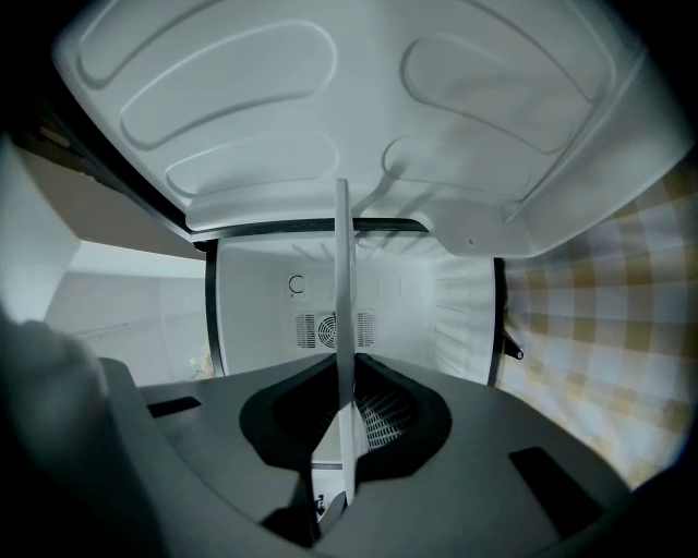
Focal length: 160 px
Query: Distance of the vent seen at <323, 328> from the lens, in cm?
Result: Its depth is about 38.5cm.
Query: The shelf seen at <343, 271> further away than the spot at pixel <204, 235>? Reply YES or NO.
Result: NO
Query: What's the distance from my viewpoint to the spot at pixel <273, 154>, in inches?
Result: I'd estimate 3.4in.
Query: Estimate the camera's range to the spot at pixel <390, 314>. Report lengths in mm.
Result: I'd say 395mm.
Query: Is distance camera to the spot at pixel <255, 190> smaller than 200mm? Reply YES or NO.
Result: YES
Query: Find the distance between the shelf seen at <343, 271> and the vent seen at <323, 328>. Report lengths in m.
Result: roughly 0.320m
